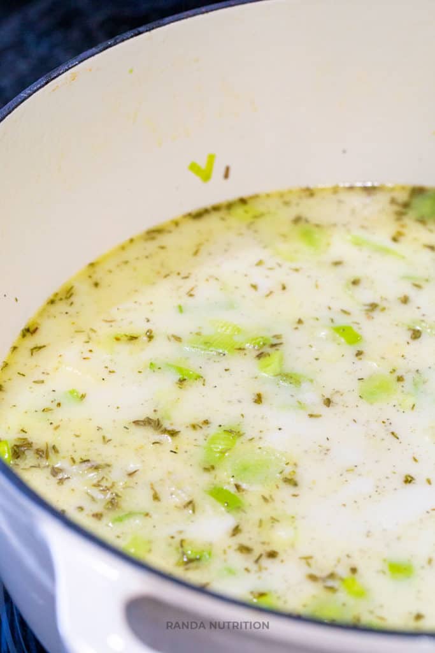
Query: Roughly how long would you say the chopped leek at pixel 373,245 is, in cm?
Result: ~2.4 cm
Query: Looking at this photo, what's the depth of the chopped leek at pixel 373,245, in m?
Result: ~0.558 m
